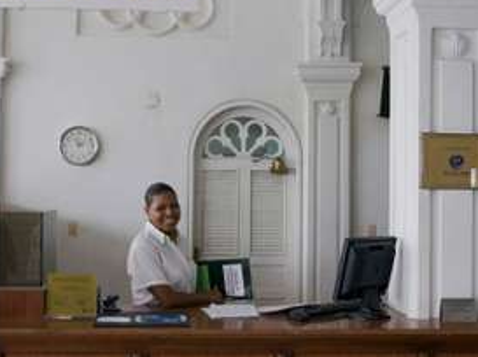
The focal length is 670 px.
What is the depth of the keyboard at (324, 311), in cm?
330.3
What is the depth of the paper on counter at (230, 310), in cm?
343.6
